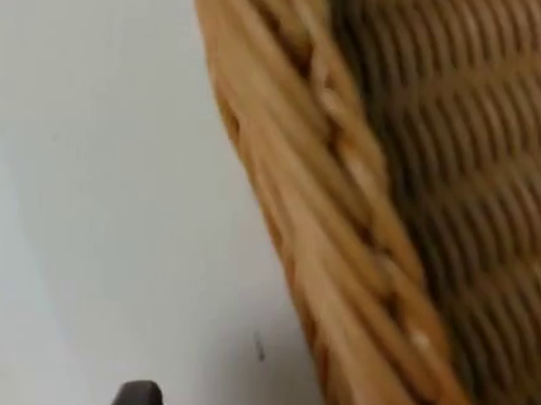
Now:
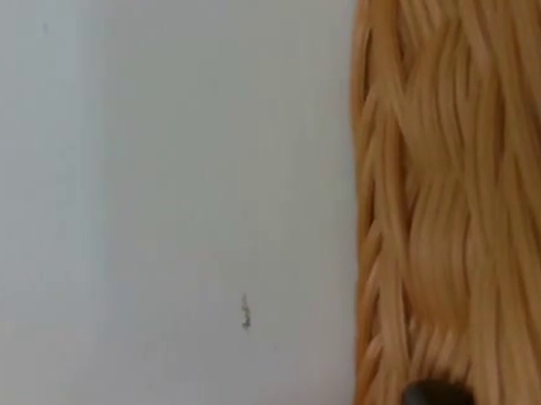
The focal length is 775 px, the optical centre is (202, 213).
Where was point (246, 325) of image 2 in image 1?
[261, 358]
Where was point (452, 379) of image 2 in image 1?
moved
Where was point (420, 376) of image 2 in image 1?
moved
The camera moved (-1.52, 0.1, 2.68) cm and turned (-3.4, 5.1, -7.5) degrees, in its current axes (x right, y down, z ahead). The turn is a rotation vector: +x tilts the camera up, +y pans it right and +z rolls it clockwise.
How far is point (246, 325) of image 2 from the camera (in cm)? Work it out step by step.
Match in image 1: (261, 358)
Lens distortion: small
Without the rotation = (261, 358) rotated by (3.4, -5.1, 7.5) degrees = (176, 313)
Shift in x = 176 - 246 = -70 px
Pixels from centre = 176 - 202 = -26 px
Depth = (focal length * move right - pixels from centre * move ahead) / shift = (775 * (-1.52) - (-26) * 2.68) / (-70) = (-1178 - (-69.68)) / (-70) = -1108.32 / (-70) = 15.8 cm
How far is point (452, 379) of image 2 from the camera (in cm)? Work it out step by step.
Match in image 1: it moved, so can't triangulate
Estimated depth ≈ 12.6 cm
